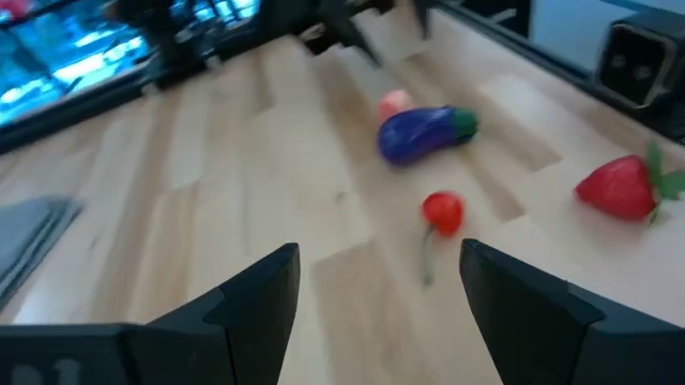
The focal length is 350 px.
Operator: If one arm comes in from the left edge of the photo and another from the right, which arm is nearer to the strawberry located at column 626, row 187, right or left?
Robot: Right
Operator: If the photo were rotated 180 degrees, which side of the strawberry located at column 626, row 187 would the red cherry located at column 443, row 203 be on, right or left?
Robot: Right
